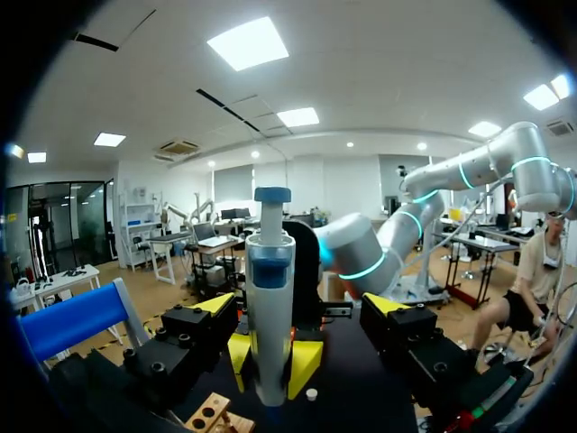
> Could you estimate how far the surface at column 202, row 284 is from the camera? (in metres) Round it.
About 2.28 metres
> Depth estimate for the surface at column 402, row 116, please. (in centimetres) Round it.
About 254 centimetres
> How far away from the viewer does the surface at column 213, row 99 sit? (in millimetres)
About 1944 millimetres
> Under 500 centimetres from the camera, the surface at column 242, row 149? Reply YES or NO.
YES
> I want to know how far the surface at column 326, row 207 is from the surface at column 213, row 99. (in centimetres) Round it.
About 392 centimetres
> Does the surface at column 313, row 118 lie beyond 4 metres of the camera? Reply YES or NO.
NO
